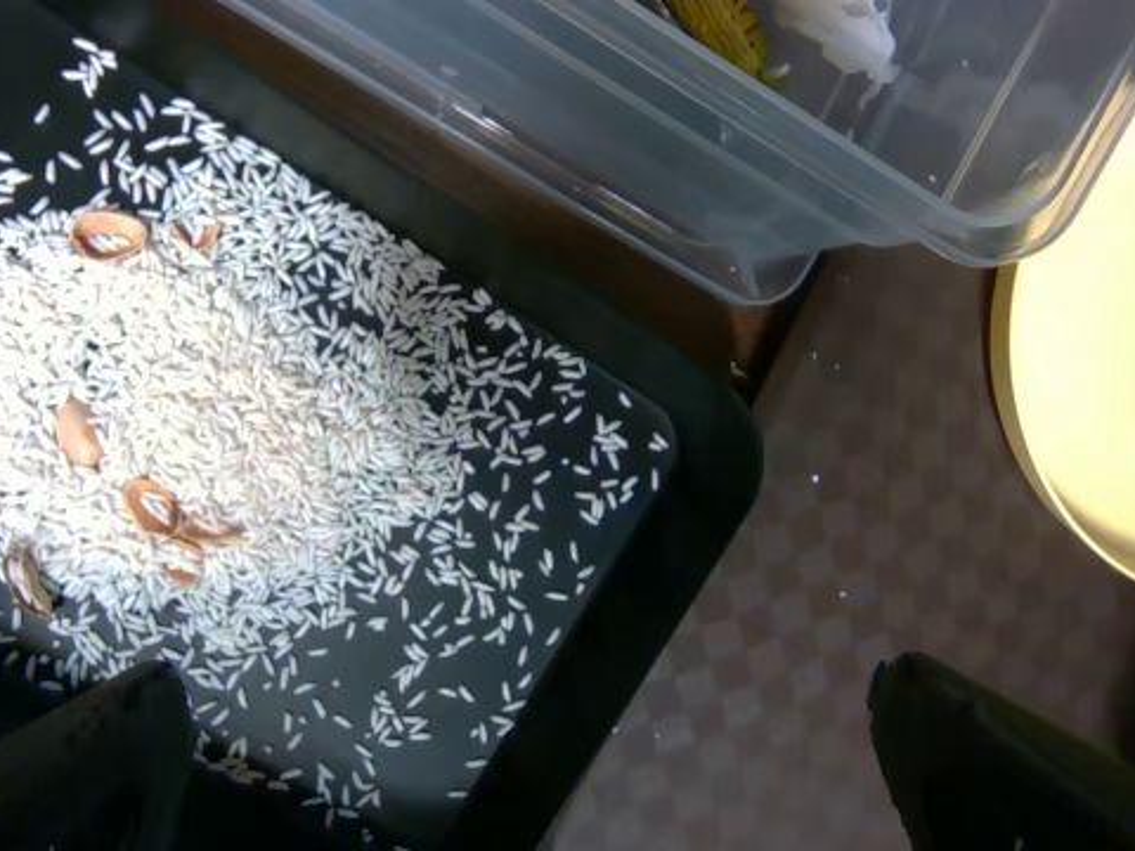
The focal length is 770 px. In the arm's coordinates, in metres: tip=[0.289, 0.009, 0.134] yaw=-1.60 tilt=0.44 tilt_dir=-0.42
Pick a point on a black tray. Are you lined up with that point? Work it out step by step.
Black tray: at (644, 594)
Spot straight below the gripper: (440, 513)
Gap right in the picture ≈ 0.062 m
Gap up in the picture ≈ -0.024 m
Picture right, in the arm's axes = (cos(yaw), sin(yaw)) = (cos(-1.60), sin(-1.60)) = (-0.029, -1.000)
Picture up, in the arm's axes = (-sin(yaw), cos(yaw)) = (1.000, -0.029)
Move = gap right · picture right + gap up · picture up = 0.062 · (-0.029, -1.000) + (-0.024) · (1.000, -0.029) = (-0.026, -0.061) m
Goal = tip + move = (0.289, 0.009) + (-0.026, -0.061) = (0.263, -0.052) m
Length of the move = √((-0.026)² + (-0.061)²) = 0.066 m
Lined up (within 0.02 m)? 0.066 ≥ 0.02, so no
